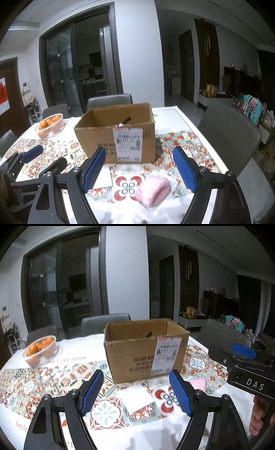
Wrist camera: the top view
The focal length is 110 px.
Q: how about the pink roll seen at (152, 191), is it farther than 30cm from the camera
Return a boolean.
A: false
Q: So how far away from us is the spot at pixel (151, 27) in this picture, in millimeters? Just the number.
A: 1043
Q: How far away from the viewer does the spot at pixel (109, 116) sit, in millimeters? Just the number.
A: 403
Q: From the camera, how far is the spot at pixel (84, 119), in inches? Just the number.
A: 13
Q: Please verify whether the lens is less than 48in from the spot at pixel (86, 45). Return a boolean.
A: false
